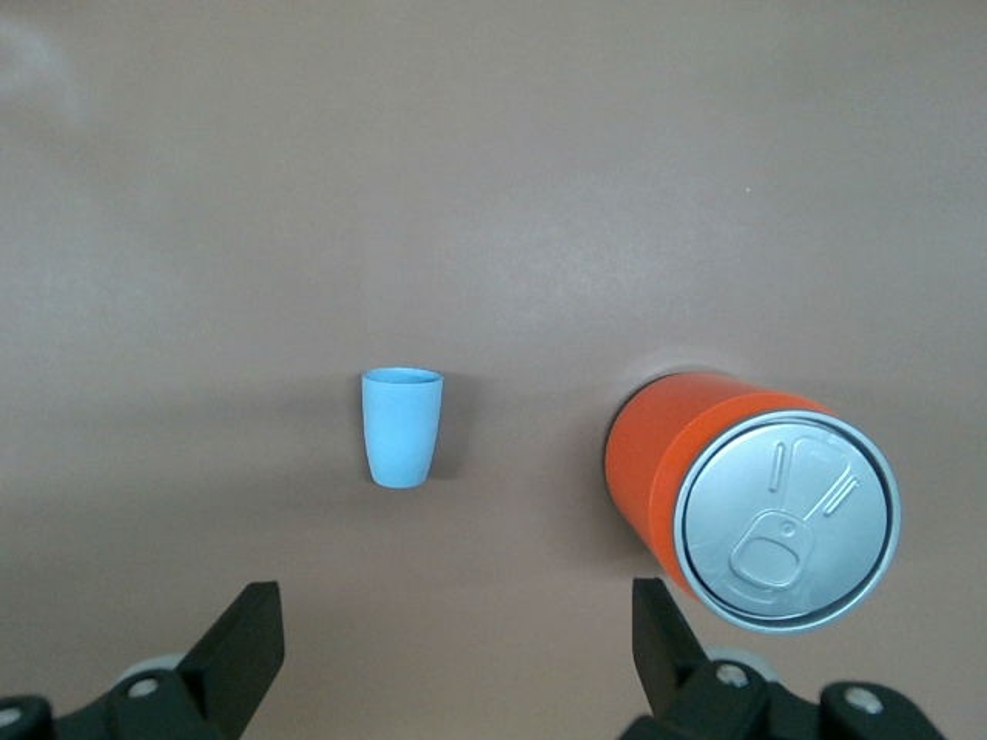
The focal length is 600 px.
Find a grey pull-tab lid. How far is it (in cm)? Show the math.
Location: (790, 512)
Edge pixels: (676, 521), (898, 521)
Size in pixels = 898 - 676 = 222 px
Actual size ≈ 16.3 cm
Distance = focal length × actual size / size in pixels = 600 × 16.3 / 222 = 44.1 cm
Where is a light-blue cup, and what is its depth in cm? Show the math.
Location: (403, 396)
Edge pixels: (402, 367), (402, 487)
Size in pixels = 487 - 367 = 120 px
Actual size ≈ 12.1 cm
Distance = focal length × actual size / size in pixels = 600 × 12.1 / 120 = 60.5 cm
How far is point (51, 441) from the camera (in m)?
0.608
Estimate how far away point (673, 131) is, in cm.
59.3
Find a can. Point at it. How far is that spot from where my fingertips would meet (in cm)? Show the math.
Where the fingertips would meet: pixel (458, 589), depth ≈ 16.4 cm
Can: pixel (762, 501), depth ≈ 42.7 cm
Ahead = object depth - fingertip depth = 42.7 - 16.4 = 26.3 cm
Right of the fingertips ≈ 20.2 cm
Down from the fingertips ≈ 3.3 cm
Total distance = √(ahead² + right² + down²) = √(26.3² + 20.2² + 3.3²) = 33.3 cm
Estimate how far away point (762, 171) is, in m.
0.600
